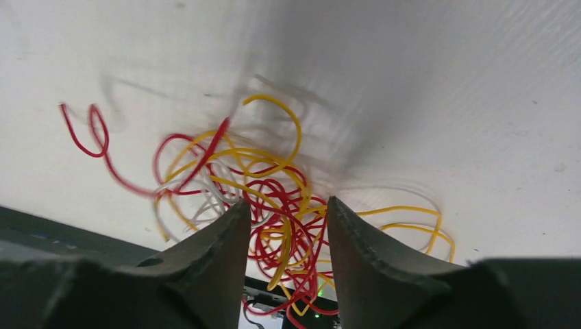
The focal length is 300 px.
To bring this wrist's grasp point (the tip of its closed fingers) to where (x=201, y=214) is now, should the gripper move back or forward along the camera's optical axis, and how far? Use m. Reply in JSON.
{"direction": "forward", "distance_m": 0.068}

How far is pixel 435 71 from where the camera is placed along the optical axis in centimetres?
10.4

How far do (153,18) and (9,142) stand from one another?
0.156 meters

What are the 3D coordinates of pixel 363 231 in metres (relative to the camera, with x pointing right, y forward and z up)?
(0.024, 0.096, -0.021)

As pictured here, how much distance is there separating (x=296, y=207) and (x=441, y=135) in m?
0.085

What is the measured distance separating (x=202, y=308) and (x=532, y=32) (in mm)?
121

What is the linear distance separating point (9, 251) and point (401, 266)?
0.536 metres

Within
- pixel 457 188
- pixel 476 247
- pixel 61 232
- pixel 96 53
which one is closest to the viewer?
pixel 96 53

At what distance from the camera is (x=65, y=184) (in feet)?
0.714

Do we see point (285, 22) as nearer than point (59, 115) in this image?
Yes

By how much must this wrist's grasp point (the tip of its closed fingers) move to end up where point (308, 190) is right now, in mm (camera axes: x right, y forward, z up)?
(11, 17, 5)

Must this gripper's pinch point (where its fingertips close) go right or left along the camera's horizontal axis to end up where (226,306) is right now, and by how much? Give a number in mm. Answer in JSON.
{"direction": "left", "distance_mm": 19}

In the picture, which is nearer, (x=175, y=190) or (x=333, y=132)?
(x=333, y=132)

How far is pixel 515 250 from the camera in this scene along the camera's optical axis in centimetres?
18.6

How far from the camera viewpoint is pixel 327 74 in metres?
0.112

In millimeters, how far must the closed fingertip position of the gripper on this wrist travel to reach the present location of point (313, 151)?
29

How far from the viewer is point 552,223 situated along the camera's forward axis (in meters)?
0.159

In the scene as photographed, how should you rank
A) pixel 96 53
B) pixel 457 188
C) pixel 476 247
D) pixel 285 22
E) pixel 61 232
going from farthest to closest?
pixel 61 232 > pixel 476 247 > pixel 457 188 > pixel 96 53 > pixel 285 22

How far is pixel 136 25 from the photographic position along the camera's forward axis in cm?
10.9

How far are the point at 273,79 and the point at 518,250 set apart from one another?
187mm

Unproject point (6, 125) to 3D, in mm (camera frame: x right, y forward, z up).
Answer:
(-166, 172, 25)

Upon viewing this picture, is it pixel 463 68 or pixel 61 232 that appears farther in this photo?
pixel 61 232

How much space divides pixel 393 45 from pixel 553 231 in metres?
0.150

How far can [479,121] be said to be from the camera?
4.60 inches

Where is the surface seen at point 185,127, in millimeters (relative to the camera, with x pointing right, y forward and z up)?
(-53, 148, 20)

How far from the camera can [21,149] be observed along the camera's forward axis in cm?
19.0

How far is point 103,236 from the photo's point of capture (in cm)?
29.4
